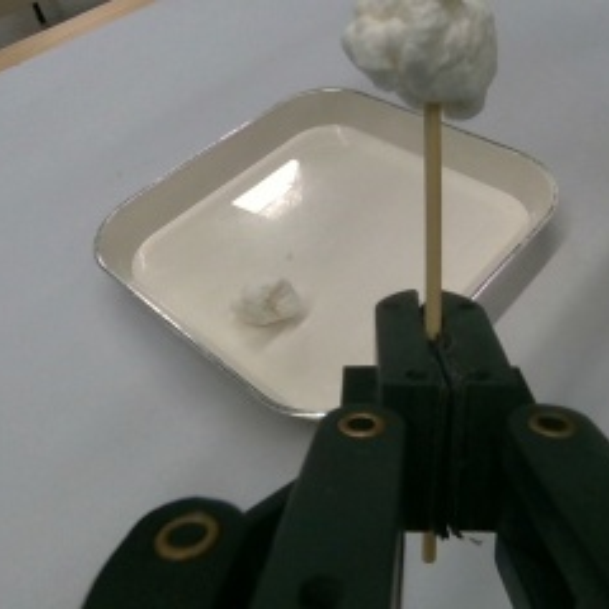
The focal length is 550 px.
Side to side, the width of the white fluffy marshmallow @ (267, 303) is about 2.4 centimetres.
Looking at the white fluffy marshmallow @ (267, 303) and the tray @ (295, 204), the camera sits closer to the white fluffy marshmallow.
